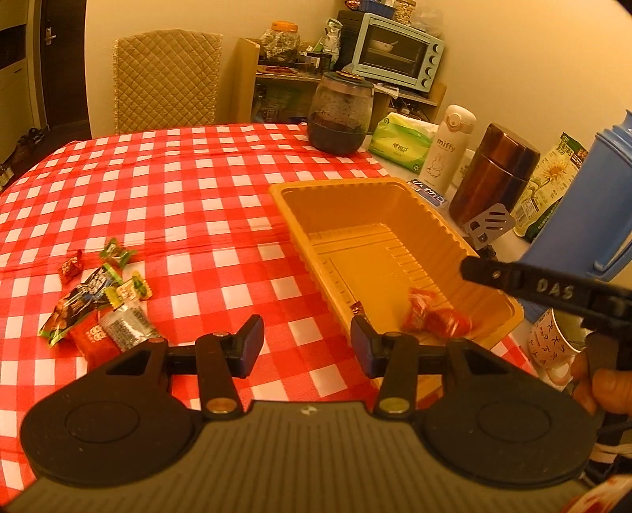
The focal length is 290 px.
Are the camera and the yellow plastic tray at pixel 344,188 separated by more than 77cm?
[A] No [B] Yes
[A] No

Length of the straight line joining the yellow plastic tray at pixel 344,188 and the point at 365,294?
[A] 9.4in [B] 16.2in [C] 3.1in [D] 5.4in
[D] 5.4in

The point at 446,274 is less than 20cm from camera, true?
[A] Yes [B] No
[B] No

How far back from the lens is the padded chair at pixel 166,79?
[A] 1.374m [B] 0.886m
[B] 0.886m

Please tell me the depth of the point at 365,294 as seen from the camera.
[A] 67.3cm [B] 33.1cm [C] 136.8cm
[B] 33.1cm

